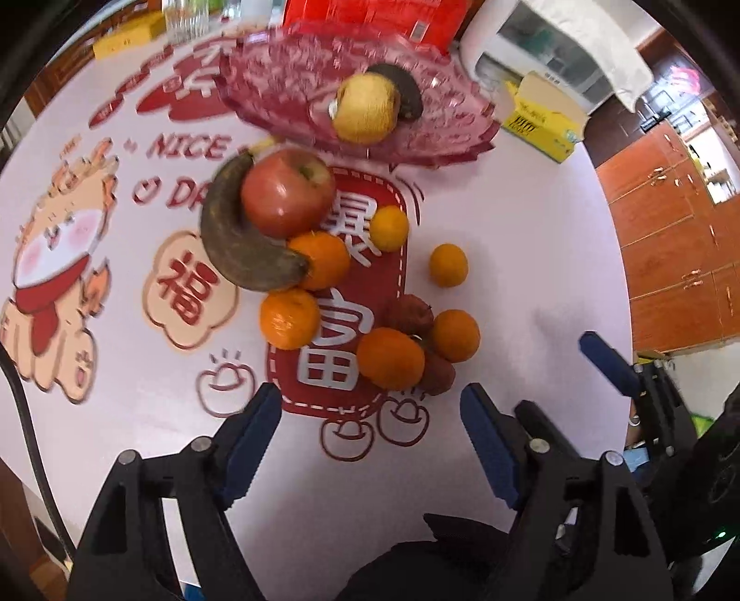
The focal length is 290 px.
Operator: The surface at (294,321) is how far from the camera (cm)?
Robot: 17 centimeters
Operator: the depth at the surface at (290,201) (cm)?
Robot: 16 centimeters
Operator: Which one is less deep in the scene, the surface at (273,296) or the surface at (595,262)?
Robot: the surface at (273,296)
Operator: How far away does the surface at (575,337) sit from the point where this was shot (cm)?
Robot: 27 centimeters
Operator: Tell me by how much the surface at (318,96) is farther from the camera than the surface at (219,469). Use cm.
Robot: 18 centimeters
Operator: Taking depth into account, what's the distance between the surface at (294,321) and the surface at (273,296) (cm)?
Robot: 2 centimeters
